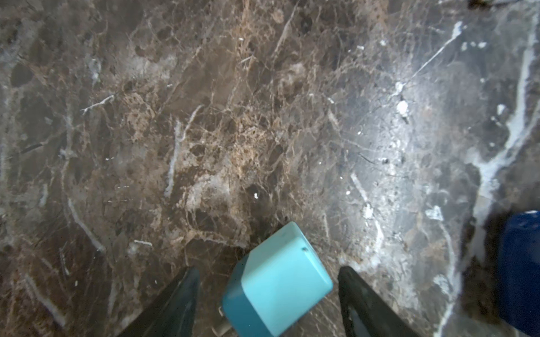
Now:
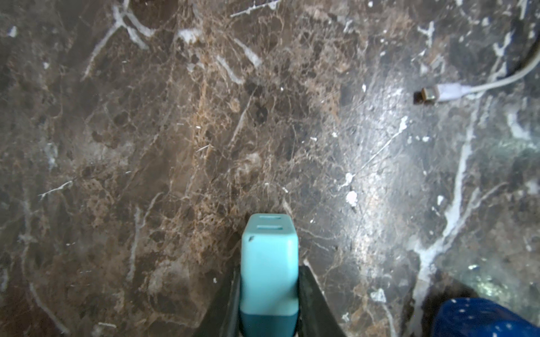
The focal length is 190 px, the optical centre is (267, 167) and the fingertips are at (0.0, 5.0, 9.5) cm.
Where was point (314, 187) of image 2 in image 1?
[362, 97]
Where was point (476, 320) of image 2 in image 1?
out of view
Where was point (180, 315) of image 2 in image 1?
[219, 233]
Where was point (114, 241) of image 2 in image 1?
[153, 155]
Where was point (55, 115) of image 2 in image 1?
[100, 31]
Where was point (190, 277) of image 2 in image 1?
[230, 192]
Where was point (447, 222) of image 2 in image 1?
[509, 133]
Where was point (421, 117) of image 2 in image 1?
[476, 22]
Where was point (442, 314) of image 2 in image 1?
[515, 225]
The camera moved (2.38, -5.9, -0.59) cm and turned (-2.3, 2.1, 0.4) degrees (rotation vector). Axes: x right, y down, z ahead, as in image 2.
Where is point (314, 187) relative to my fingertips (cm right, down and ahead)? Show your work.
In image 1: (362, 97)
Lens distortion: small
Corrected for the turn = (362, 97) rotated by (2.3, -2.1, -0.4) degrees = (354, 89)
Disparity in y = 89 - 187 = -98 px
Pixels from centre = 89 - 167 = -78 px
Depth = (focal length * move down - pixels from centre * move ahead) / disparity = (190 * (-5.9) - (-78) * (-0.59)) / (-98) = (-1121 - 46.02) / (-98) = -1167.02 / (-98) = 11.9 cm
Right of the camera = (x - centre x) * depth / focal length = (314 - 267) * 11.9 / 190 = 2.9 cm
Down from the camera = (y - centre y) * depth / focal length = (187 - 167) * 11.9 / 190 = 1.3 cm
Offset = (right, down, depth) - fingertips = (2.9, 1.3, 11.9) - (0.0, 5.0, 9.5) = (2.9, -3.7, 2.4) cm
Is that point where the fingertips would close? no
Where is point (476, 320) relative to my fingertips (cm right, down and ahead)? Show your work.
In image 1: out of view, so can't triangulate
Depth by eye ~ 10.4 cm
Right of the camera ~ 11.5 cm
Down from the camera ~ 7.9 cm
Offset = (right, down, depth) - fingertips = (11.5, 7.9, 10.4) - (0.0, 5.0, 9.5) = (11.5, 2.9, 0.9) cm
Is that point where the fingertips would close? no
